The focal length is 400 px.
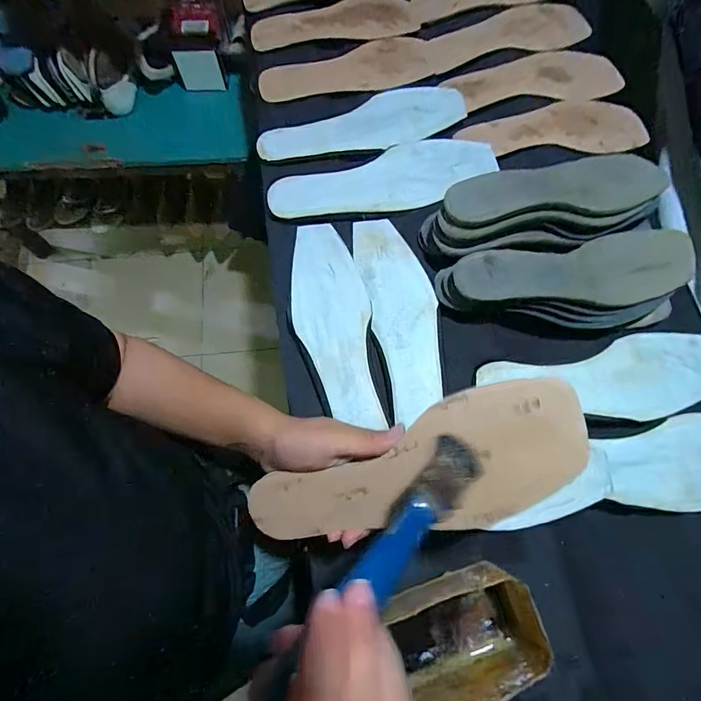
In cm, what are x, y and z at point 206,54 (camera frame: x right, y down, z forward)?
(-30.7, -63.0, 84.6)

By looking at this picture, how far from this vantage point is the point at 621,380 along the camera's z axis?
41.6 centimetres

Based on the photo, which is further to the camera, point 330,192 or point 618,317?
point 330,192

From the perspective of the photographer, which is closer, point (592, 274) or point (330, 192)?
point (592, 274)

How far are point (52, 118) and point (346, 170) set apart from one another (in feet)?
2.784

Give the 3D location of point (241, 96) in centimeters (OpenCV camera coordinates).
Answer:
(-25.1, -58.5, 91.4)

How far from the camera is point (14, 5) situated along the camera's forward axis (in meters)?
0.730

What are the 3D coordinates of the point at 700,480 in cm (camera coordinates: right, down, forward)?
(34.0, 12.7, 38.6)

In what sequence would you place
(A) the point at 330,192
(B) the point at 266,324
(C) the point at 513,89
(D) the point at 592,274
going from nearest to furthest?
1. (D) the point at 592,274
2. (A) the point at 330,192
3. (C) the point at 513,89
4. (B) the point at 266,324

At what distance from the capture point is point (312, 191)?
1.568ft

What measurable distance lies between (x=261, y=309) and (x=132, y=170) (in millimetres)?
634

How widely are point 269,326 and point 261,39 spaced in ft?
3.173

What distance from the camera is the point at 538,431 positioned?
0.244 meters

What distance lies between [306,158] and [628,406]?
1.514ft

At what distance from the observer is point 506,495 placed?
24.8 cm

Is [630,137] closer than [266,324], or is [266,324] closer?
[630,137]

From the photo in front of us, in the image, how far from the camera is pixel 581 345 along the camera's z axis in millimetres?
441

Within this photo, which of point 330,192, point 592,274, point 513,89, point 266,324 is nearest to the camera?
point 592,274

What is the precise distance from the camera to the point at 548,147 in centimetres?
50.9

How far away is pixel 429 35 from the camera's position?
1.895 feet

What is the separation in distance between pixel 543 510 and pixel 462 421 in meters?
0.189

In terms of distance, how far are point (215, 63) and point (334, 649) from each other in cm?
107.3

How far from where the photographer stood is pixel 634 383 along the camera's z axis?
41.4cm
